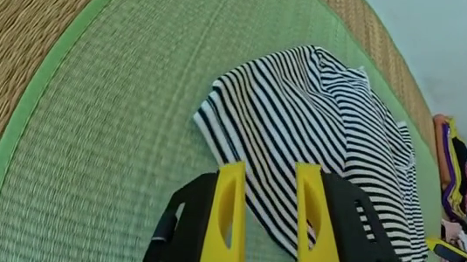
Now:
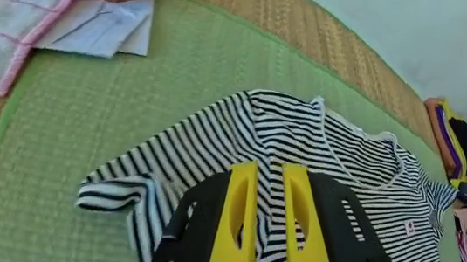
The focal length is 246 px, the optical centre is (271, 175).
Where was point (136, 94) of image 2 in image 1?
[238, 12]
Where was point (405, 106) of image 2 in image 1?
[418, 113]
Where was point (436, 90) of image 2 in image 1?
[446, 108]
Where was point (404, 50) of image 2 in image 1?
[428, 63]
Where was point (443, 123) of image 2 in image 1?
[447, 140]
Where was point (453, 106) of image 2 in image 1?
[458, 127]
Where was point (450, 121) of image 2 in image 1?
[453, 140]
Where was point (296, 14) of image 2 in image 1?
[350, 3]
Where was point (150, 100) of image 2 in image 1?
[248, 21]
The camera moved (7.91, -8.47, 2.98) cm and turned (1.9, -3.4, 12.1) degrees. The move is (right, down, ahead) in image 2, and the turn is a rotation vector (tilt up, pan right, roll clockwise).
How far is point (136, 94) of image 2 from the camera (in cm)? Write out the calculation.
In image 1: (238, 12)
Lens distortion: too large to triangulate
Depth ≈ 22.5 cm
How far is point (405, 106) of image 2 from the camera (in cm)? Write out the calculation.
In image 1: (418, 113)
Lens distortion: too large to triangulate
Depth ≈ 75.0 cm
